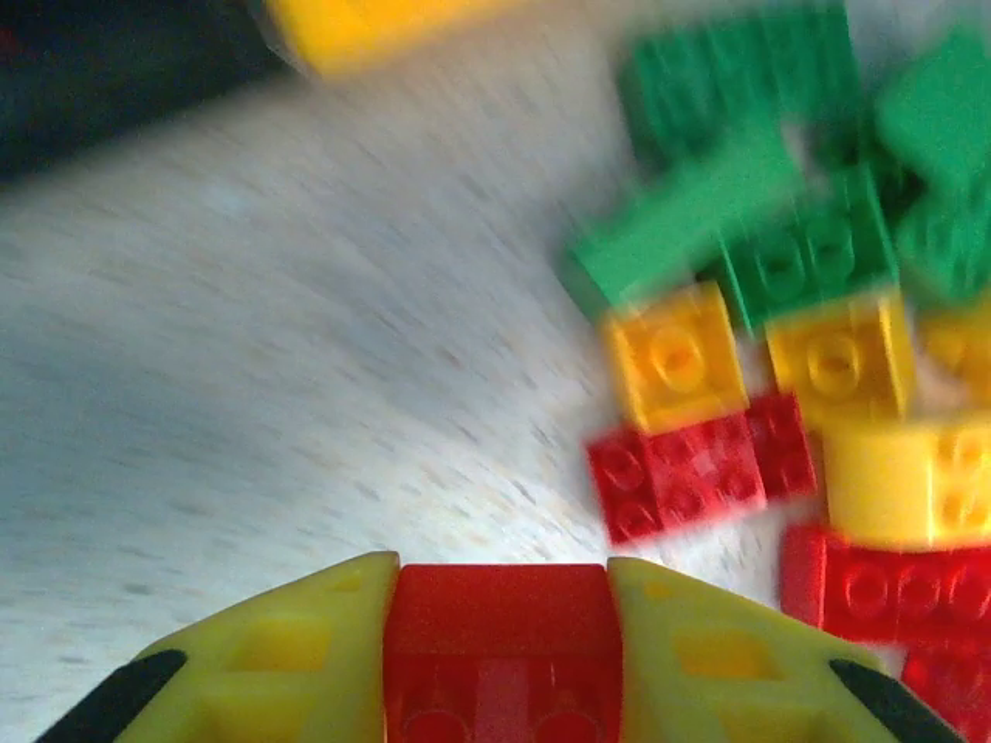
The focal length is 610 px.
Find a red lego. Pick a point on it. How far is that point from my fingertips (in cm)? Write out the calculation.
Where the fingertips would meet: at (503, 592), depth ≈ 9.3 cm
Red lego: at (504, 653), depth ≈ 7.4 cm
Ahead = object depth − fingertip depth = 7.4 − 9.3 = -1.9 cm
Right of the fingertips ≈ 0.0 cm
Down from the fingertips ≈ 0.1 cm
Straight-line distance = √(ahead² + right² + down²) = √((-1.9)² + 0.0² + 0.1²) = 1.9 cm
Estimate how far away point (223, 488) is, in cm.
17.9
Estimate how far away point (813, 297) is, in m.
0.17
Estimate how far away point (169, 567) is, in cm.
17.8
